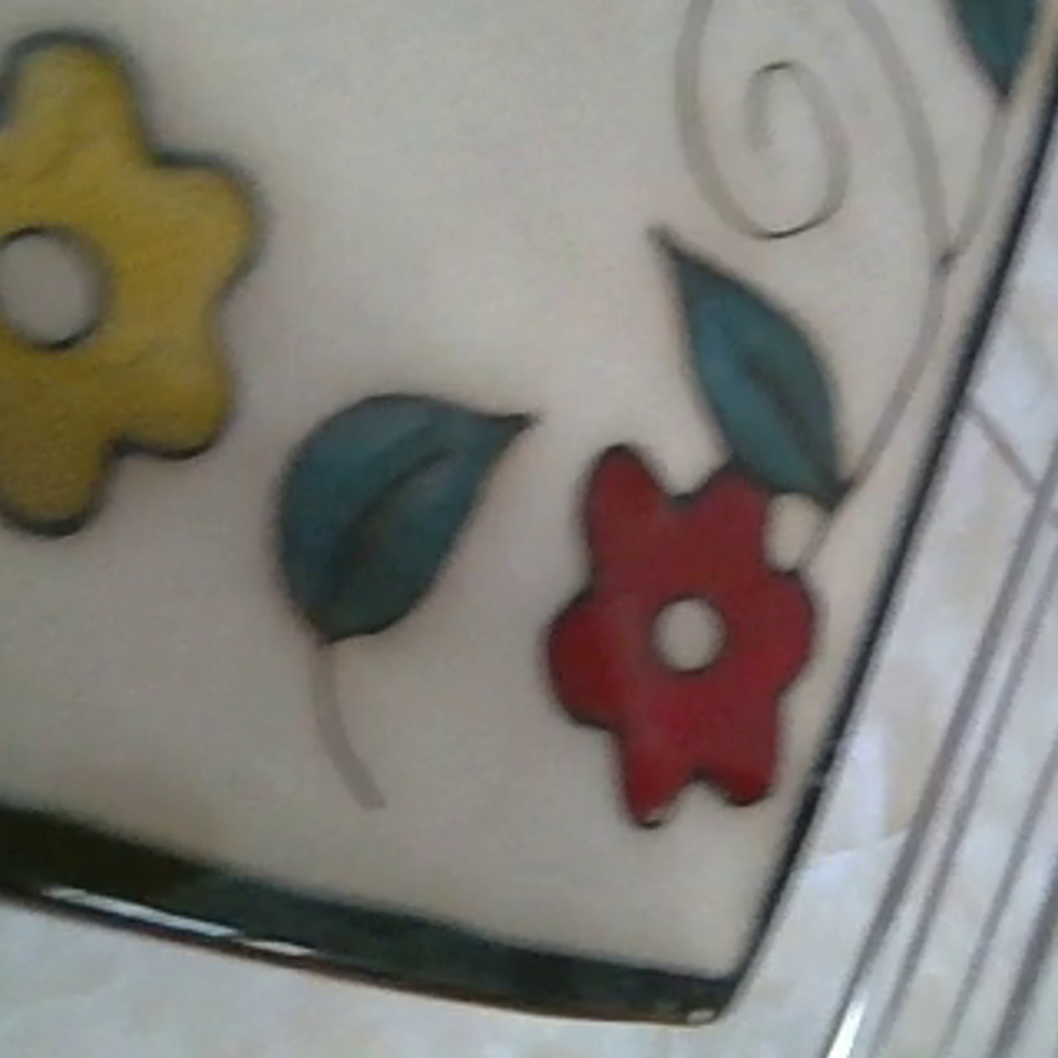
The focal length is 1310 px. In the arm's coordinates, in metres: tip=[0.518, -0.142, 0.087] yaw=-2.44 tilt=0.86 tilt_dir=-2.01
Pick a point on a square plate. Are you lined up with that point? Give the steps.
Square plate: at (454, 477)
Spot straight below the gripper: (295, 753)
Error right in the image ~ 0.019 m
Error up in the image ~ 0.022 m
Image right, in the arm's axes = (cos(yaw), sin(yaw)) = (cos(-2.44), sin(-2.44)) = (-0.764, -0.645)
Image up, in the arm's axes = (-sin(yaw), cos(yaw)) = (0.645, -0.764)
Move = error right * image right + error up * image up = 0.019 * (-0.764, -0.645) + 0.022 * (0.645, -0.764) = (0.000, -0.029) m
Goal = tip + move = (0.518, -0.142) + (0.000, -0.029) = (0.518, -0.171) m
Distance to move = sqrt(0.000**2 + (-0.029)**2) = 0.029 m
Lined up (within 0.02 m)? 0.029 >= 0.02, so no
